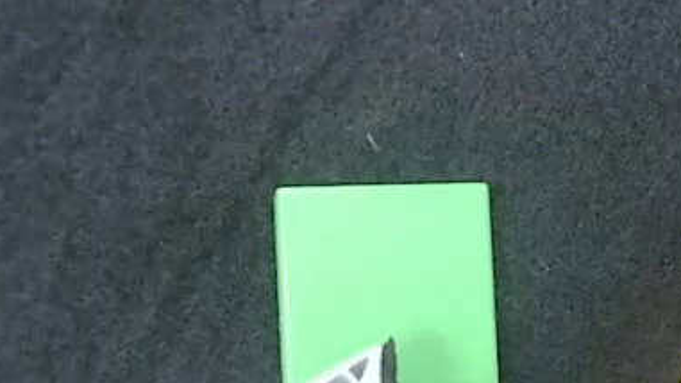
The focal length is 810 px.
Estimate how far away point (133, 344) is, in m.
0.129
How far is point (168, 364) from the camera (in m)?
0.130
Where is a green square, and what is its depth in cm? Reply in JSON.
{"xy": [379, 260], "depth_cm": 12.8}
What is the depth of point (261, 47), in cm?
13.6
